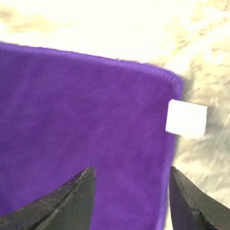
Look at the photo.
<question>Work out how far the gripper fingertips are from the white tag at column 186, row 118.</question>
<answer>9 centimetres</answer>
